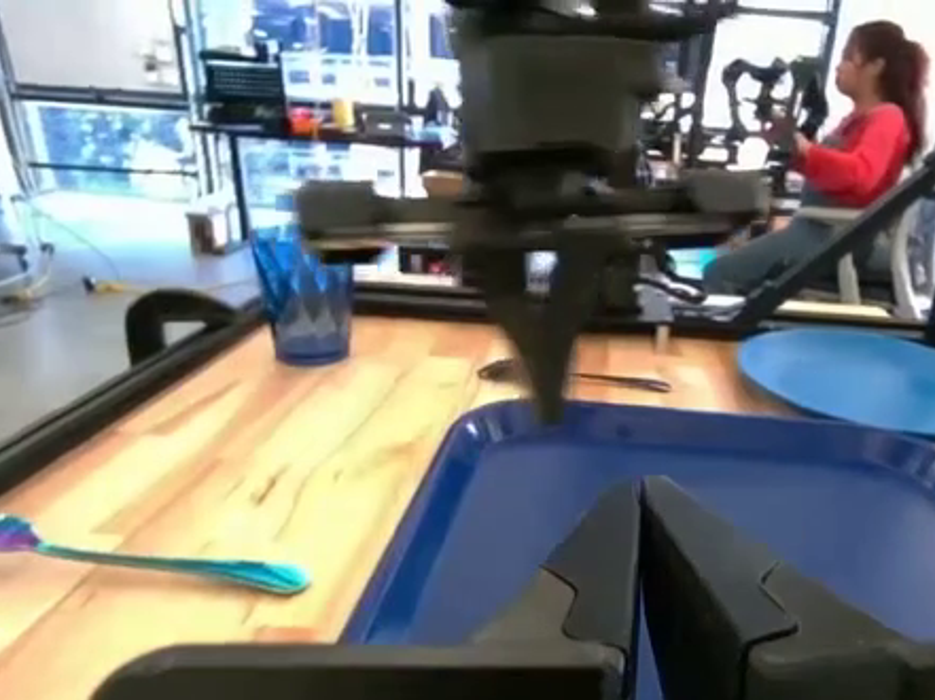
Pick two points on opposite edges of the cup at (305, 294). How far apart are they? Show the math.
True size ≈ 7.3 cm
Edge pixels: (264, 301), (350, 287)
Size in the image = √((350 - 264)² + (301 - 287)²) = 87 px
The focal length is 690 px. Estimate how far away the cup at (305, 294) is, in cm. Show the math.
Depth = focal length · true size / size in the image = 690 · 7.3 / 87 = 57.9 cm
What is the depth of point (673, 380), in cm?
63.0
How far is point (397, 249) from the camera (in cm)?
26.2
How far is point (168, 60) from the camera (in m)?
4.067
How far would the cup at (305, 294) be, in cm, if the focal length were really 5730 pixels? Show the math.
Depth = focal length · true size / size in the image = 5730 · 7.3 / 87 = 480.8 cm
